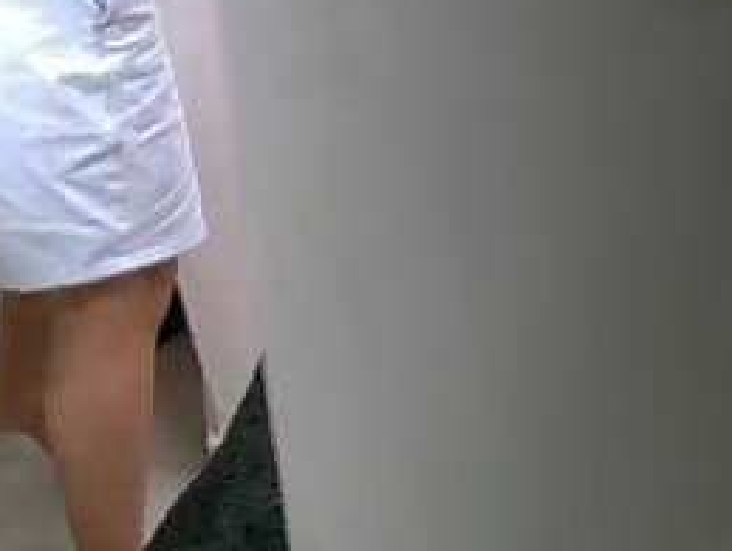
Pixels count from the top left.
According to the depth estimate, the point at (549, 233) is 5 cm from the camera.
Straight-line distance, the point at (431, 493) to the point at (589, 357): 1 cm.
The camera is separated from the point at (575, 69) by 5 cm.
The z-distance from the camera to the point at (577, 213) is 5 cm.
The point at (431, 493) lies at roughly 6 cm from the camera.
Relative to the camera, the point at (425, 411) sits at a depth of 6 cm.
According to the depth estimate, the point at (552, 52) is 5 cm from the camera.
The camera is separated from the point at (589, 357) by 5 cm.
